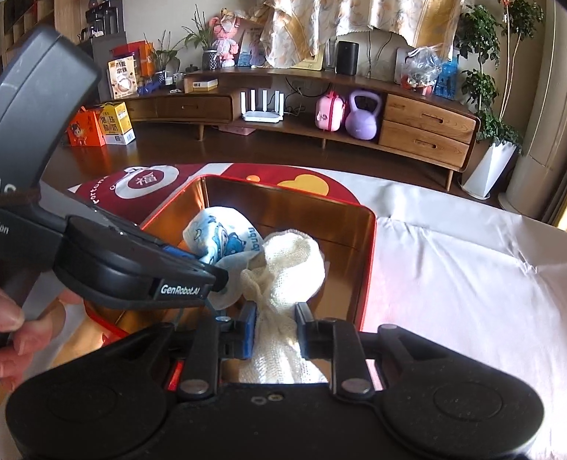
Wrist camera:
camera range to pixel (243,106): 60.9 inches
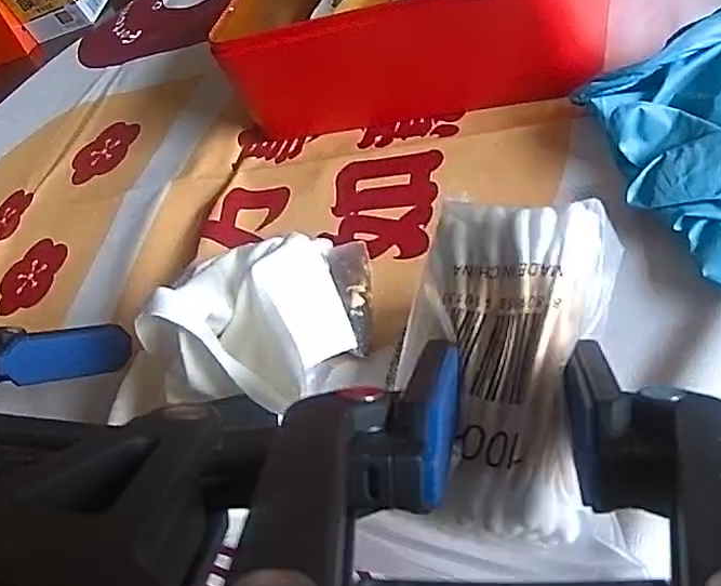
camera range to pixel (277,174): 15.1 inches
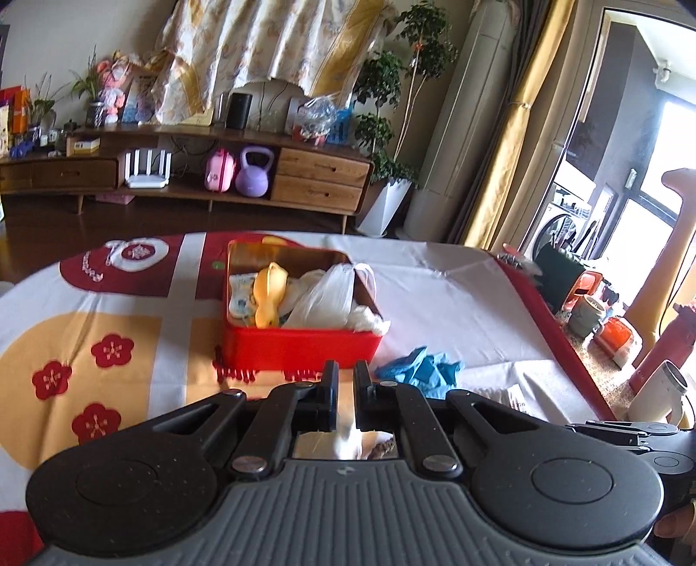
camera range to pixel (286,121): 67.2 inches
